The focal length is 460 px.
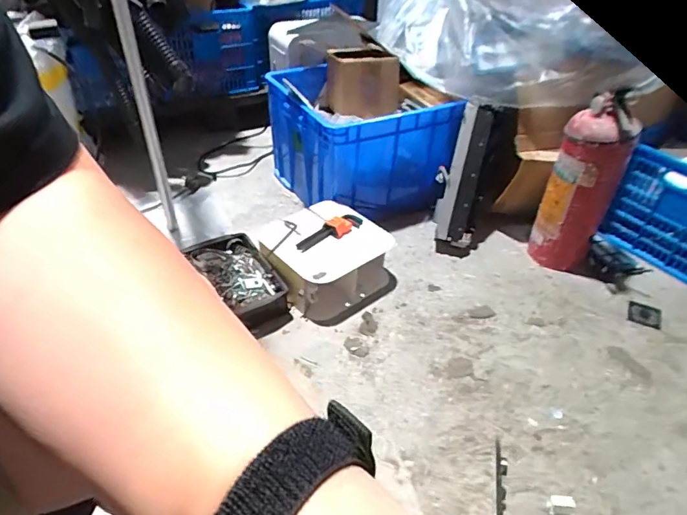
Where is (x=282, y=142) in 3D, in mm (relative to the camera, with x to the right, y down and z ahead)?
(-185, -349, 1396)

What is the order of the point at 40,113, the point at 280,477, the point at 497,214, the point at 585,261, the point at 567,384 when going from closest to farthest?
1. the point at 280,477
2. the point at 40,113
3. the point at 567,384
4. the point at 585,261
5. the point at 497,214

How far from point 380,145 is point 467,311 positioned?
0.44 m

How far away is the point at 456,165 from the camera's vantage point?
117.6 centimetres

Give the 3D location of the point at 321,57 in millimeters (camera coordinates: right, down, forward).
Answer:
(-63, -562, 1302)

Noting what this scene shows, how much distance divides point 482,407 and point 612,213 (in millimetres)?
670

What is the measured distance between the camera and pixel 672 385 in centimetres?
87.5

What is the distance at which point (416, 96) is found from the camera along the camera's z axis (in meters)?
1.29

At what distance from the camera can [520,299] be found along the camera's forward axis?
41.78 inches

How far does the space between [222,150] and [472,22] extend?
37.41 inches

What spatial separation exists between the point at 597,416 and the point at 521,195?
1.963 ft

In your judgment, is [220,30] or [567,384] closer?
[567,384]

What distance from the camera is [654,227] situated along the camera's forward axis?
111.4 centimetres

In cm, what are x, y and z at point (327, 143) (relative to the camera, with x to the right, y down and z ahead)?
(-3.9, -26.8, 108.4)

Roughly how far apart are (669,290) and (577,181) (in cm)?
34.5

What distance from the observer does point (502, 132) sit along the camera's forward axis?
107.7 cm

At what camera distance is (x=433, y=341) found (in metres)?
0.96

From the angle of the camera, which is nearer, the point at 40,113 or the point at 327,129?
the point at 40,113

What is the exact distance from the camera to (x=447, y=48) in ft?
4.15

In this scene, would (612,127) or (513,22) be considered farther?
(513,22)

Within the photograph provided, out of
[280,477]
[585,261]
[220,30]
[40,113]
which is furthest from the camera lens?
[220,30]

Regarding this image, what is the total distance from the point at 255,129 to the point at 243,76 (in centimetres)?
18.7

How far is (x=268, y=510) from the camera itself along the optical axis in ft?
0.45
